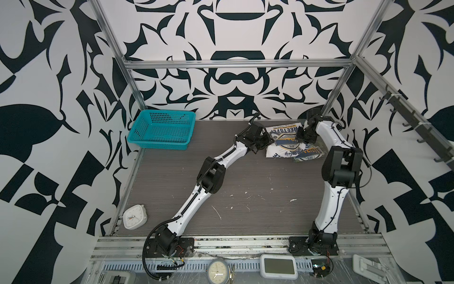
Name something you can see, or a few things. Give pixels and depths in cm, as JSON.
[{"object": "teal plastic basket", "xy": [164, 129], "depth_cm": 118.4}, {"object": "white plastic bracket", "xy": [359, 262], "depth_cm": 70.3}]
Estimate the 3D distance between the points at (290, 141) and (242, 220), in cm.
50.6
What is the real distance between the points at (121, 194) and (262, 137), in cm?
80.5
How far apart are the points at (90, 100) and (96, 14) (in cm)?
37.0
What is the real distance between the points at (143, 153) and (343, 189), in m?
1.044
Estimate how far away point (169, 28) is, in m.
0.831
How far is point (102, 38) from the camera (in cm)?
82.1
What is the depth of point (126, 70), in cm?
96.7
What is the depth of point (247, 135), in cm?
88.8
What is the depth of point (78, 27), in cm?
68.4
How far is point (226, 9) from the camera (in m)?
0.783
